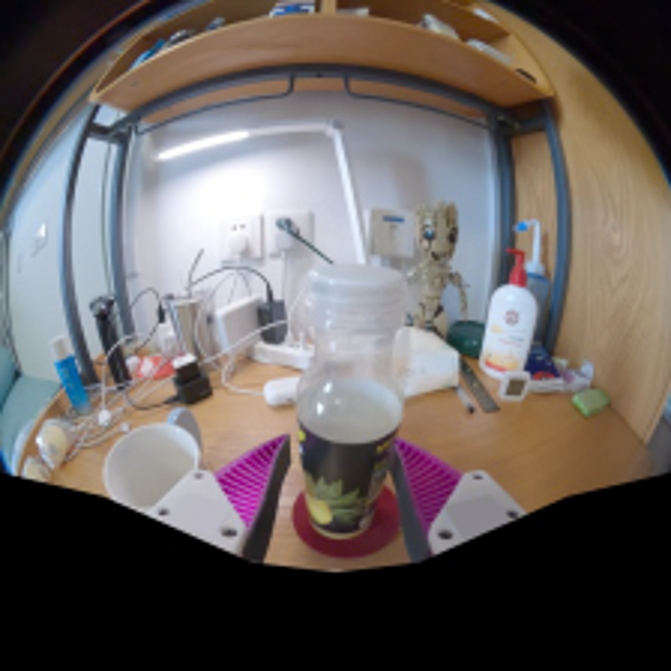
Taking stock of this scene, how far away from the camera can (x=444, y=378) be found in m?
0.321

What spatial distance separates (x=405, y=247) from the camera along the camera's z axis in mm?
441

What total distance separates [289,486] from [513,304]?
1.149 ft

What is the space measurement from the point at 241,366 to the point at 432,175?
52.0 centimetres

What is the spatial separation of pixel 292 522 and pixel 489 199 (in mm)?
671

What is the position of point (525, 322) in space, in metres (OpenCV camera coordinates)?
(0.264, -0.017, 0.296)

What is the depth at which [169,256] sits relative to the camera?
43.8 centimetres

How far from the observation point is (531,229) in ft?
1.292

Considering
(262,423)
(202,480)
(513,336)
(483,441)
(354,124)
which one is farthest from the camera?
(354,124)

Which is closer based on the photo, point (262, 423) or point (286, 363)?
point (262, 423)

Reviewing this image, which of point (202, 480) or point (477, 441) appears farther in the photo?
point (477, 441)

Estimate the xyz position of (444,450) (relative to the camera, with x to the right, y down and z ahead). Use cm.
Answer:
(11.2, 12.1, 23.6)

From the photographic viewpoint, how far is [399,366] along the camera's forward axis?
0.322 m

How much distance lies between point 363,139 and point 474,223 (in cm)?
29.6

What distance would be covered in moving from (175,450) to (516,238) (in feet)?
2.218

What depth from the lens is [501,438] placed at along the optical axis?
0.237 metres

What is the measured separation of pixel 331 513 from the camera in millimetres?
126

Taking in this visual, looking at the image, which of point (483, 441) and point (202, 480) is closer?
point (202, 480)

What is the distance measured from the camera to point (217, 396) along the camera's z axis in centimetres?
32.9

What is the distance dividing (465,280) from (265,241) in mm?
431

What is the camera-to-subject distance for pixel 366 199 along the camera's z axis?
17.71 inches

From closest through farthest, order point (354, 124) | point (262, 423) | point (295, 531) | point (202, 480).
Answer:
point (202, 480)
point (295, 531)
point (262, 423)
point (354, 124)

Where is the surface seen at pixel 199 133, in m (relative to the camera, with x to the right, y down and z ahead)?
(-0.282, -0.411, 0.350)
